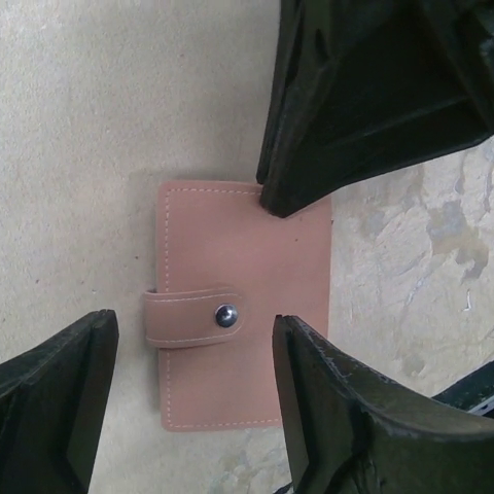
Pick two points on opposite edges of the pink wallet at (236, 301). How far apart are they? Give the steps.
True span ≈ 10.5 cm
Edge pixels: (231, 428), (241, 184)
Span in the image = sqrt((241 - 231)^2 + (428 - 184)^2) = 244 px
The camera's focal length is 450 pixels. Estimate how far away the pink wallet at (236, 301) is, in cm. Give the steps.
Distance from the camera = focal length * true span / span in the image = 450 * 10.5 / 244 = 19.4 cm
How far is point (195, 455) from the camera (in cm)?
20.5
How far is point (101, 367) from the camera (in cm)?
12.8
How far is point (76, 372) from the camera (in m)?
0.105
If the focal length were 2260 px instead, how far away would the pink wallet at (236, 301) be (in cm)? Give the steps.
Distance from the camera = focal length * true span / span in the image = 2260 * 10.5 / 244 = 97.3 cm
